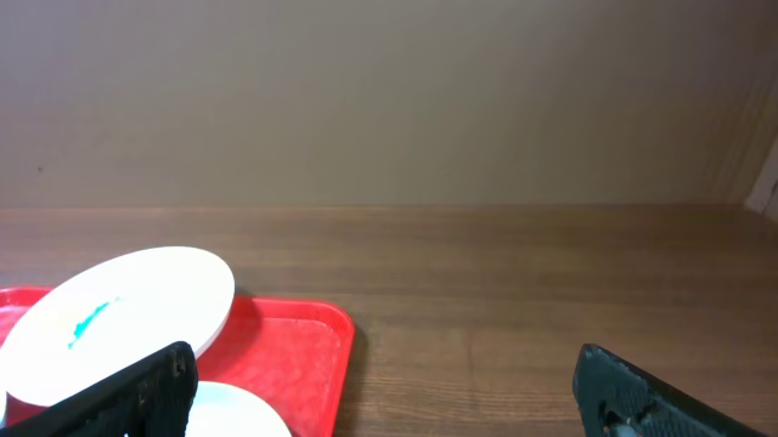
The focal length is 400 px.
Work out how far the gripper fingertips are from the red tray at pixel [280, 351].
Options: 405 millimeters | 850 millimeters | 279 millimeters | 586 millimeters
279 millimeters
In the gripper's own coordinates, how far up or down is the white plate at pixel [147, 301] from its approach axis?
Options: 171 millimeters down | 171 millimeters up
171 millimeters down
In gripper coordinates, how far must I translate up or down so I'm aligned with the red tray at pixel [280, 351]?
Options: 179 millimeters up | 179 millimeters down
179 millimeters down
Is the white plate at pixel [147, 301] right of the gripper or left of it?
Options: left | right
left
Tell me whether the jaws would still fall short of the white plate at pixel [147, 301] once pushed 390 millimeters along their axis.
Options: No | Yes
No
